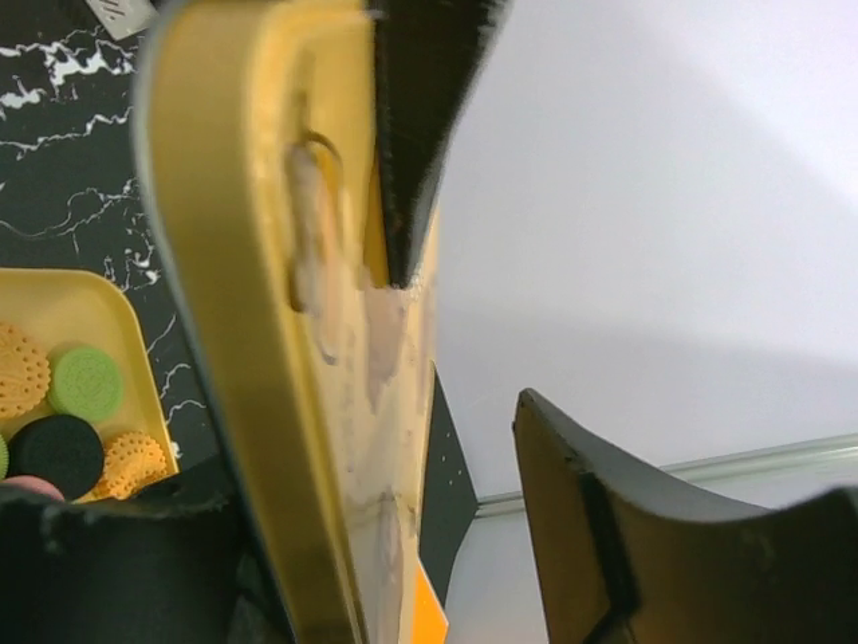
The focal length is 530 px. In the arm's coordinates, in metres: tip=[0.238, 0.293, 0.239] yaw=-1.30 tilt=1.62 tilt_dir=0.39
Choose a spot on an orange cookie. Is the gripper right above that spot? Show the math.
Orange cookie: pixel (24, 369)
Where the gripper would land: left of the picture
Error right in the picture ~ -0.006 m (measured parallel to the ground, though from here the point appears right of the landing spot)
Error up in the picture ~ 0.079 m
Picture right, in the arm's axes = (cos(yaw), sin(yaw)) = (cos(-1.30), sin(-1.30)) = (0.267, -0.964)
Picture up, in the arm's axes = (-sin(yaw), cos(yaw)) = (0.964, 0.267)
Move = error right * picture right + error up * picture up = -0.006 * (0.267, -0.964) + 0.079 * (0.964, 0.267) = (0.075, 0.027) m
Goal = tip + move = (0.238, 0.293) + (0.075, 0.027) = (0.313, 0.320) m
Distance to move = sqrt(0.075**2 + 0.027**2) = 0.080 m
Lined up (within 0.02 m)? 0.080 >= 0.02, so no
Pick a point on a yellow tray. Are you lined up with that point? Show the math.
Yellow tray: pixel (67, 309)
Where the gripper would land: left of the picture
Error right in the picture ~ -0.005 m (measured parallel to the ground, though from here the point appears right of the landing spot)
Error up in the picture ~ 0.131 m
Picture right, in the arm's axes = (cos(yaw), sin(yaw)) = (cos(-1.30), sin(-1.30)) = (0.267, -0.964)
Picture up, in the arm's axes = (-sin(yaw), cos(yaw)) = (0.964, 0.267)
Move = error right * picture right + error up * picture up = -0.005 * (0.267, -0.964) + 0.131 * (0.964, 0.267) = (0.125, 0.040) m
Goal = tip + move = (0.238, 0.293) + (0.125, 0.040) = (0.363, 0.333) m
Distance to move = sqrt(0.125**2 + 0.040**2) = 0.131 m
Lined up (within 0.02 m)? 0.131 >= 0.02, so no
